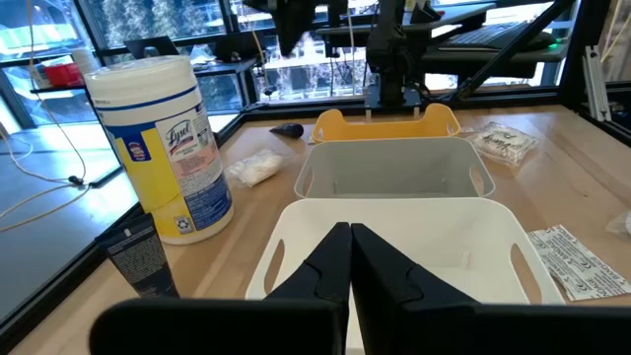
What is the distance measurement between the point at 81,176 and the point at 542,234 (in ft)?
10.788

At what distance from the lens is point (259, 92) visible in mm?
2436

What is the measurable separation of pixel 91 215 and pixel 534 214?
244.3 centimetres

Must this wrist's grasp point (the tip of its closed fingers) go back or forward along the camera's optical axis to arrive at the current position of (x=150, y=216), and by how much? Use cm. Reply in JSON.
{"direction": "forward", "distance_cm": 17.9}

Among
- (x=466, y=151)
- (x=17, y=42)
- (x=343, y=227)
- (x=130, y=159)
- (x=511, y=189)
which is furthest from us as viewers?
(x=17, y=42)

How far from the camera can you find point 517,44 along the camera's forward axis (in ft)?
2.066

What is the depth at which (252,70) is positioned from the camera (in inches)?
89.16

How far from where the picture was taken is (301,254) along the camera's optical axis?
310 mm

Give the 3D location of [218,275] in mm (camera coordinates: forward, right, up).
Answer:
(349, -110, -104)

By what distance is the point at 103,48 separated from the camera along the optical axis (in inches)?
139.27

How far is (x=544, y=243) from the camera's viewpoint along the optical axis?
0.333 metres

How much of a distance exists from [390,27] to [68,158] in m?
3.599

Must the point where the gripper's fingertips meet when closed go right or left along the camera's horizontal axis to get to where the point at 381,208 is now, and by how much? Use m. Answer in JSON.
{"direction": "right", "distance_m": 0.046}

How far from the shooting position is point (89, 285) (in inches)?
14.09

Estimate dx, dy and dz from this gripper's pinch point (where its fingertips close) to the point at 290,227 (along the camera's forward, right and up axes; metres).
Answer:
(0.186, -0.036, -0.024)

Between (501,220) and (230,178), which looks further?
(230,178)

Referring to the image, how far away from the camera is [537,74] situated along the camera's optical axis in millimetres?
802

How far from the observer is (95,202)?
2218mm

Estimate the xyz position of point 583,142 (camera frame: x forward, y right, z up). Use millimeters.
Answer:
(514, 431, 62)

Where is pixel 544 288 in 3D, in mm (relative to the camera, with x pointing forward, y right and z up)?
(204, 146, -69)

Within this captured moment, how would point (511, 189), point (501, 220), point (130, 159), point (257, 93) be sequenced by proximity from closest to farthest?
point (501, 220)
point (130, 159)
point (511, 189)
point (257, 93)

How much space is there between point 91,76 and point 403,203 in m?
0.328

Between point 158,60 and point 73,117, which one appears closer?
point 158,60

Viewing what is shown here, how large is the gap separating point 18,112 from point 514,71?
5.073m

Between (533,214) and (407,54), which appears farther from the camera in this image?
(407,54)

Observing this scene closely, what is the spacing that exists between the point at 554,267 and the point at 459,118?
426mm

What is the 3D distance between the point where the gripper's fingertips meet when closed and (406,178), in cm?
32.9
